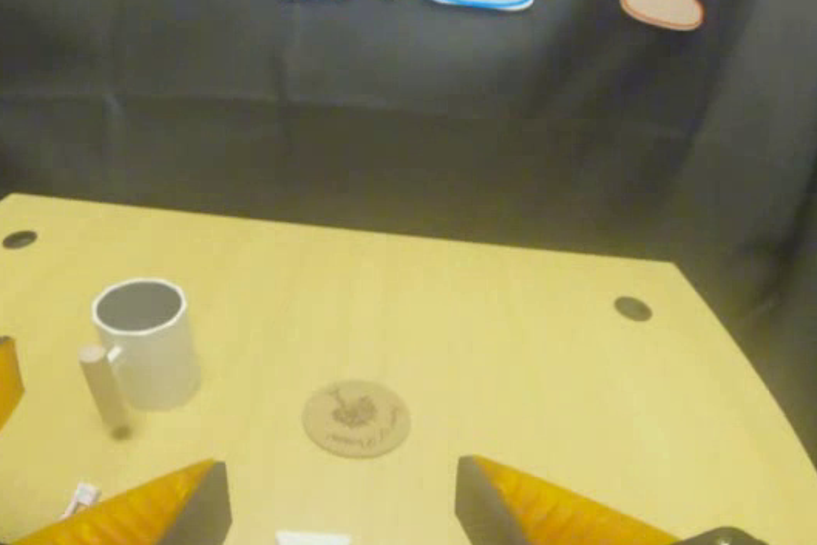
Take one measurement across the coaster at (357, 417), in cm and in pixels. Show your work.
Real size ≈ 9.2 cm
Edge pixels: (301, 419), (410, 419)
Size in pixels = 410 - 301 = 109 px
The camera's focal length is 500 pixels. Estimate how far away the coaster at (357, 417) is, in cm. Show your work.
Distance from the camera = focal length × real size / size in pixels = 500 × 9.2 / 109 = 42.2 cm
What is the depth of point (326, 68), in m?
0.692
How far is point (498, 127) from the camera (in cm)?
68.4
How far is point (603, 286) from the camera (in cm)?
63.4
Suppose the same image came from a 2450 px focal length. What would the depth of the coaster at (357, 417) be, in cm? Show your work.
Distance from the camera = focal length × real size / size in pixels = 2450 × 9.2 / 109 = 206.8 cm
